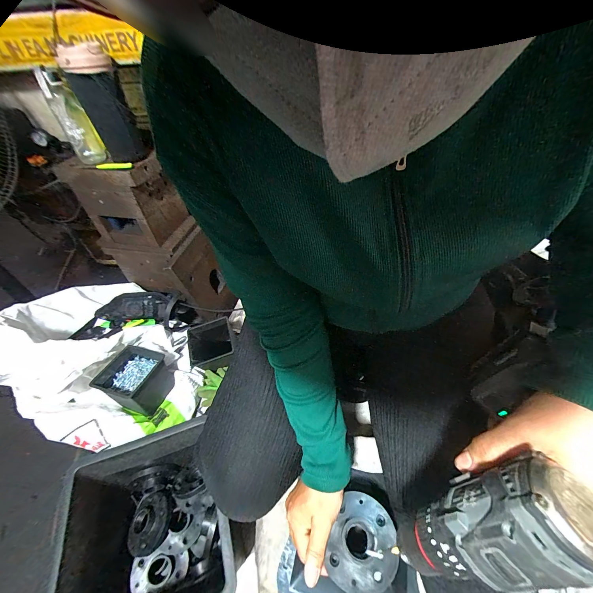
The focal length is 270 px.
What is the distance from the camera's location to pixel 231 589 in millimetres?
372

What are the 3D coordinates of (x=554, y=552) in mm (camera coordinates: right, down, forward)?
(138, 136, 143)

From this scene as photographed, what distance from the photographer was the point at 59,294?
0.76 meters

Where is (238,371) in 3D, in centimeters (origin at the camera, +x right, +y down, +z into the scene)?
(-8.9, 11.5, 41.3)

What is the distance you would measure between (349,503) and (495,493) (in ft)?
0.82

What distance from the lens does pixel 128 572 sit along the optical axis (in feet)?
1.62

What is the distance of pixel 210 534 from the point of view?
47.2 cm

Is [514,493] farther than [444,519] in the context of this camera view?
No

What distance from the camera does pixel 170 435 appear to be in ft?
1.66

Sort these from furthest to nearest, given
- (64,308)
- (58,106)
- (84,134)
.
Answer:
(64,308) → (84,134) → (58,106)

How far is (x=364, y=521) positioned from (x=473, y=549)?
22.1 cm

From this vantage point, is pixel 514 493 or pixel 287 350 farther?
pixel 287 350

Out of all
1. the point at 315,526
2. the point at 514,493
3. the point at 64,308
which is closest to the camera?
the point at 514,493

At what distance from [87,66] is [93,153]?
0.20m

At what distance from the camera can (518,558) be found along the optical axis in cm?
15.1

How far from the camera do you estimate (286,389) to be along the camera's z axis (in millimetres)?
368

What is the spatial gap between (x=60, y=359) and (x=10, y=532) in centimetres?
44.1

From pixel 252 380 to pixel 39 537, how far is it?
756 mm

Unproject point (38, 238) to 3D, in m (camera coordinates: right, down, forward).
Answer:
(-0.897, -0.203, 0.932)

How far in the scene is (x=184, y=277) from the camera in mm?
753

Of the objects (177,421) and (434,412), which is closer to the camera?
(434,412)

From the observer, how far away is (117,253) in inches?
30.67

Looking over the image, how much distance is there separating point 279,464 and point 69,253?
1.28 meters
